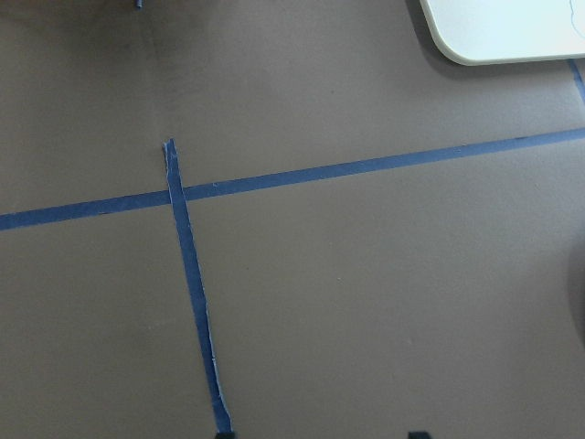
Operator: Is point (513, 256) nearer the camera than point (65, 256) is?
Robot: no
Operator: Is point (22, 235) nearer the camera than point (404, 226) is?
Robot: yes
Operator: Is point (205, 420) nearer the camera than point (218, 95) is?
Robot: yes
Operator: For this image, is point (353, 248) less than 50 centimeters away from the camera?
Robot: yes
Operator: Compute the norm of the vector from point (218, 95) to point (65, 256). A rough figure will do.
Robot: 15 centimeters
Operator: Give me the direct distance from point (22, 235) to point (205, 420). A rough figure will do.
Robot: 16 centimeters
